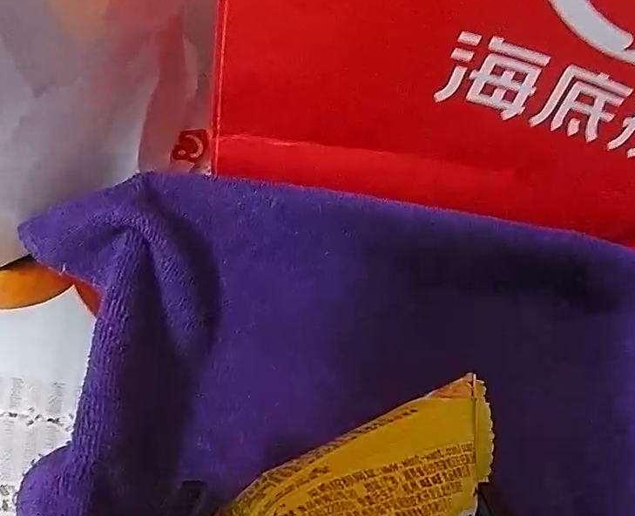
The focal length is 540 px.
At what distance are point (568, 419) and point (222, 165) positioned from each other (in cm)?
15.5

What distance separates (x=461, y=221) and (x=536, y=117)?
47 millimetres

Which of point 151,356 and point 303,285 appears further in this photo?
point 303,285

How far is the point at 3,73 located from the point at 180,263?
0.079 m

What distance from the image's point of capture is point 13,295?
174mm

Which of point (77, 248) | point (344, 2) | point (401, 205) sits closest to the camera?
point (344, 2)

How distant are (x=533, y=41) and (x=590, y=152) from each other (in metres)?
0.054

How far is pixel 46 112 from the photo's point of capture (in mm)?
139

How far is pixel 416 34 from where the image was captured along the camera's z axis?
0.138 meters

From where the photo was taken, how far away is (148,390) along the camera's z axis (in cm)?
14.2

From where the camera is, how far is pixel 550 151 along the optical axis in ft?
0.562

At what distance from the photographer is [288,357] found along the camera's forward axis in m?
0.175

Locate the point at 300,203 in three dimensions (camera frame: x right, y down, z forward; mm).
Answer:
(-6, -18, 177)

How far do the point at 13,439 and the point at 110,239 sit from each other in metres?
0.071

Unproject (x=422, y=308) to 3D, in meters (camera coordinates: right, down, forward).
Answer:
(0.038, 0.018, 0.191)

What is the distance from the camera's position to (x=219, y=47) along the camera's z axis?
0.463 feet

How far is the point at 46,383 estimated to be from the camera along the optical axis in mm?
157

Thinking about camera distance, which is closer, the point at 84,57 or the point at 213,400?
the point at 84,57

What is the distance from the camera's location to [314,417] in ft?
0.540

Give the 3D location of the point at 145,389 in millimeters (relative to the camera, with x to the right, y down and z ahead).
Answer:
(-48, 35, 140)

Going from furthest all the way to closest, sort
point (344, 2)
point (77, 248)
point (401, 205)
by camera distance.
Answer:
1. point (401, 205)
2. point (77, 248)
3. point (344, 2)

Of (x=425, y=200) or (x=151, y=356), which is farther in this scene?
(x=425, y=200)

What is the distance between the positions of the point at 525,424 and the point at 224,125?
0.476ft
